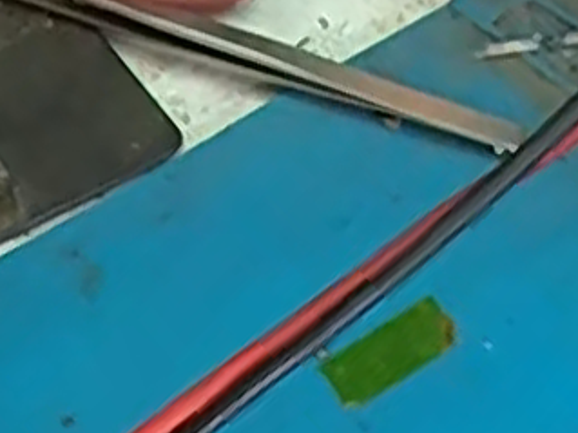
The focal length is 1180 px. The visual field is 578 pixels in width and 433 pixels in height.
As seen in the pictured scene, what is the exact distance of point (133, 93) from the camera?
0.230 meters

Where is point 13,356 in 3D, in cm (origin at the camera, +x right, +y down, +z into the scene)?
(-4.6, 2.3, 19.5)

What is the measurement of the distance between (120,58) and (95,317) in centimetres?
6.2

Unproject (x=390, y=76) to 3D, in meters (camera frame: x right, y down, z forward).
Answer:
(0.020, -0.028, 0.236)

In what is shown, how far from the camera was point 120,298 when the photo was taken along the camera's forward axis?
8.00 inches

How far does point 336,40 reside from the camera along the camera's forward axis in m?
0.245

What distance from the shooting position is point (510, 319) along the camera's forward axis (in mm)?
200

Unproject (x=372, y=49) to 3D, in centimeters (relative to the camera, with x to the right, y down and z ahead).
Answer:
(1.7, -3.4, 24.2)

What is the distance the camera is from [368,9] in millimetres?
251

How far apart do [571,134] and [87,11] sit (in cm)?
12.2

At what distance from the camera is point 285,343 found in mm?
157

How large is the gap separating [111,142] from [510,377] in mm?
85

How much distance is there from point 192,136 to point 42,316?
0.048 m

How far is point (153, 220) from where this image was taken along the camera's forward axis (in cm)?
21.3

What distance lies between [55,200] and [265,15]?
0.064 meters

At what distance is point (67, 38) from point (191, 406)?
0.110m

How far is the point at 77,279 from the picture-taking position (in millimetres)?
205

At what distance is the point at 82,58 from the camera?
0.779ft
